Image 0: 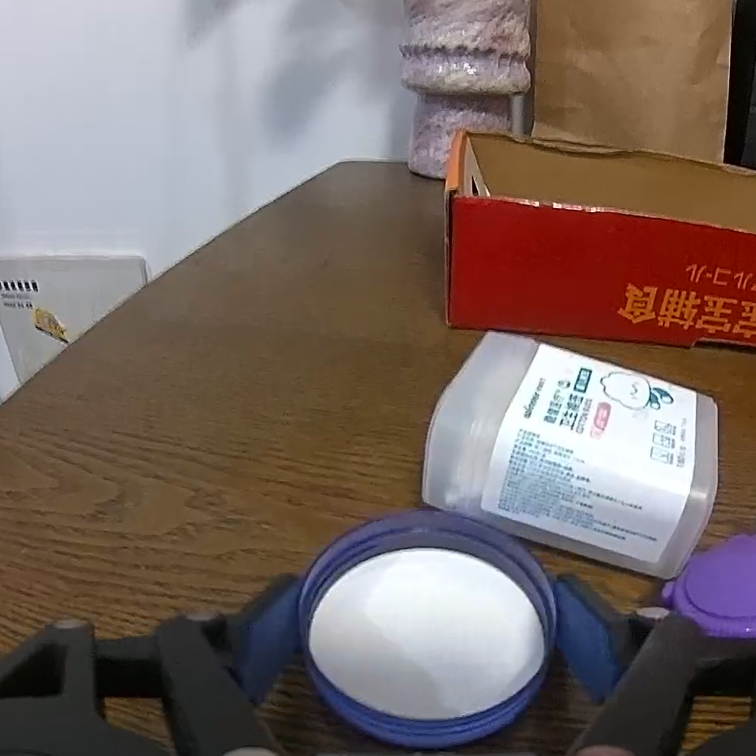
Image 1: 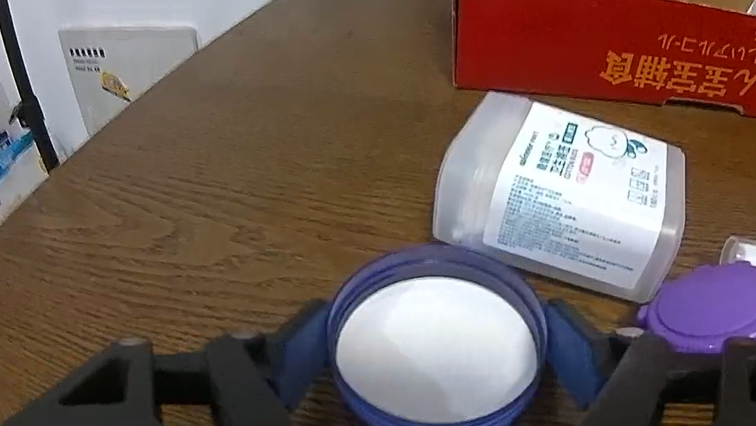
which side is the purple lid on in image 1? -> Right.
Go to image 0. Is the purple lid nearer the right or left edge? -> Right.
